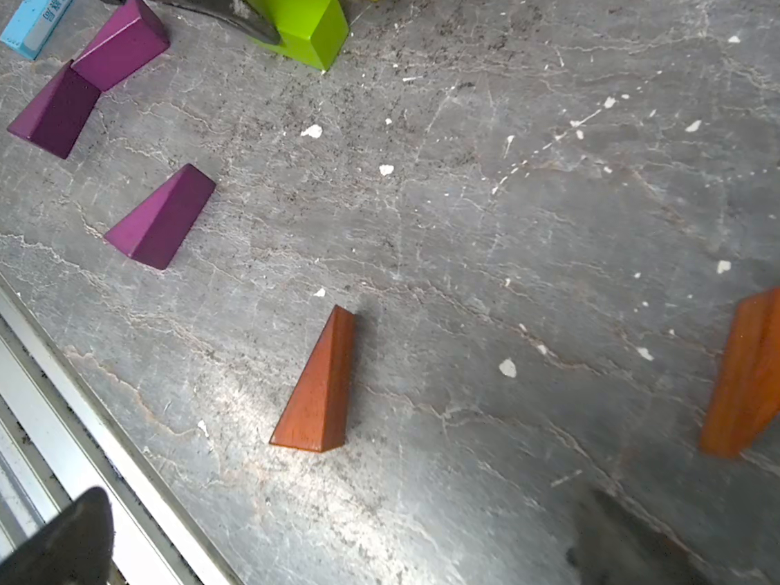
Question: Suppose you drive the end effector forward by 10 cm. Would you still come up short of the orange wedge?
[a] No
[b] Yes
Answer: [a] No

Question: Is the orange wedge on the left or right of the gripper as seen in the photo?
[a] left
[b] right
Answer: [b] right

